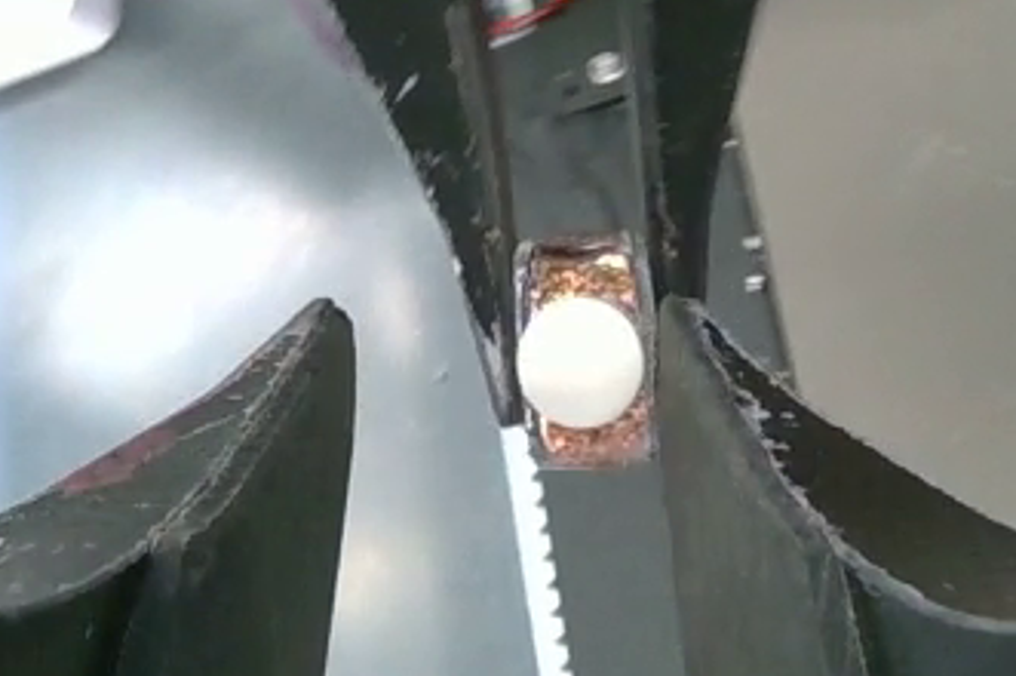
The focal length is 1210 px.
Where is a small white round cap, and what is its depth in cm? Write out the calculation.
Location: (581, 357)
Endpoints: (580, 296), (580, 428)
Apparent size = 428 − 296 = 132 px
Real size ≈ 1.6 cm
Distance = focal length × real size ÷ apparent size = 1210 × 1.6 ÷ 132 = 14.7 cm
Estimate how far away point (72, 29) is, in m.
0.684
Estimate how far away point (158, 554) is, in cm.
7.4
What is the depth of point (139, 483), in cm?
8.8
